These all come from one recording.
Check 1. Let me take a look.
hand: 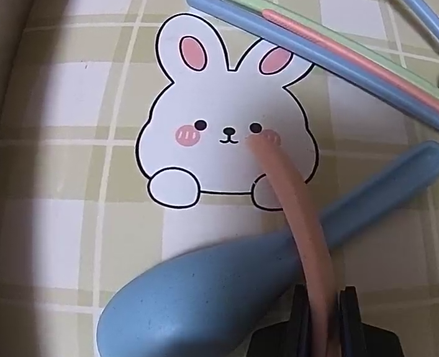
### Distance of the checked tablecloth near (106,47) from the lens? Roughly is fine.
around 16 cm

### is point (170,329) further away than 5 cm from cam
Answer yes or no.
yes

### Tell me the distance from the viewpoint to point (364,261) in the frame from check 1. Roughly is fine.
around 13 cm

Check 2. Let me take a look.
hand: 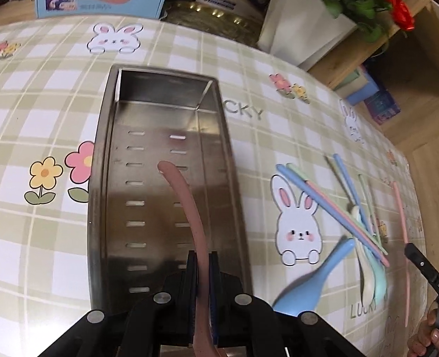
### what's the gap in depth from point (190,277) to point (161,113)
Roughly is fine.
around 11 cm

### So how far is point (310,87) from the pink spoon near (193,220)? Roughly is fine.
around 36 cm

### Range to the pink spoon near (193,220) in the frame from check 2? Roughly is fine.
around 12 cm

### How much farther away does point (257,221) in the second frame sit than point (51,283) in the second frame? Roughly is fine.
around 9 cm

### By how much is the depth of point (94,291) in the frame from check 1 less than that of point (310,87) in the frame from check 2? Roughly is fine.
23 cm

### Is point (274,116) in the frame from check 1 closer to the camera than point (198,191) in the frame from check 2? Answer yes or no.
yes

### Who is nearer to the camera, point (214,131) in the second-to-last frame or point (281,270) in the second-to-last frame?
point (281,270) in the second-to-last frame

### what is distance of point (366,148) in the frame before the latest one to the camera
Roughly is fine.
around 15 cm

